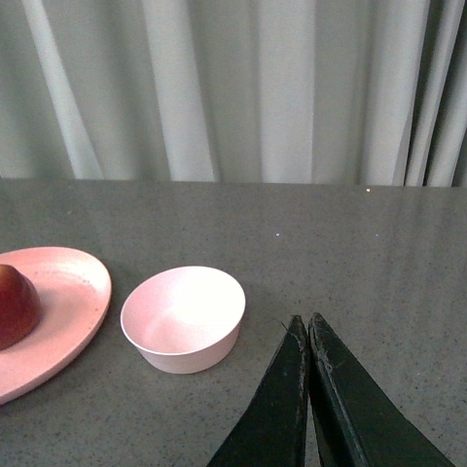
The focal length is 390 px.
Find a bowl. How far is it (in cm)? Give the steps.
Location: (181, 316)
Endpoints: (145, 358), (228, 275)
Size in pixels = sqrt((228 - 145)^2 + (358 - 275)^2) = 117 px
Physical size: about 12.3 cm
Depth = focal length * physical size / size in pixels = 390 * 12.3 / 117 = 41.0 cm
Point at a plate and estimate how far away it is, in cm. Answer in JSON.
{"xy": [71, 279], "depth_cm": 48.3}
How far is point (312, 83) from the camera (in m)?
0.614
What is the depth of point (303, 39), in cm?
58.2
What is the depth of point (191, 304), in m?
0.447
